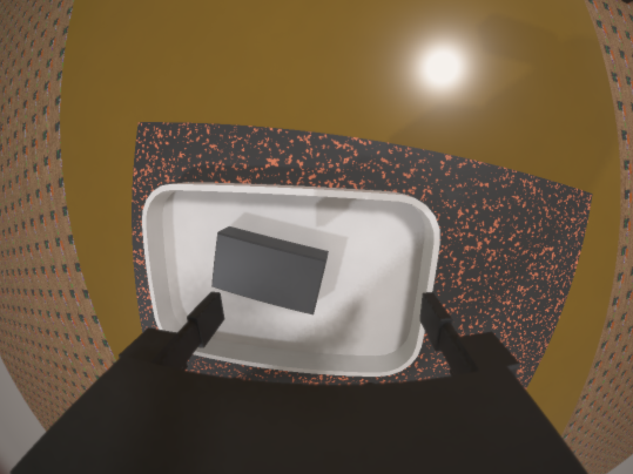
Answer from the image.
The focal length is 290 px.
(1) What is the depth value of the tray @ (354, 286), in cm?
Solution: About 21.0 cm.
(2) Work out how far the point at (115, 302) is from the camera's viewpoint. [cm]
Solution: About 24.6 cm.
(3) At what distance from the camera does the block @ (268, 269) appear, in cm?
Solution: About 18.8 cm.
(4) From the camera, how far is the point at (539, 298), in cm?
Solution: About 20.2 cm.
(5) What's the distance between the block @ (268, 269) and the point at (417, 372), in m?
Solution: About 0.163 m.
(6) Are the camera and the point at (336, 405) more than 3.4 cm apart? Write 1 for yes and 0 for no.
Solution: 1
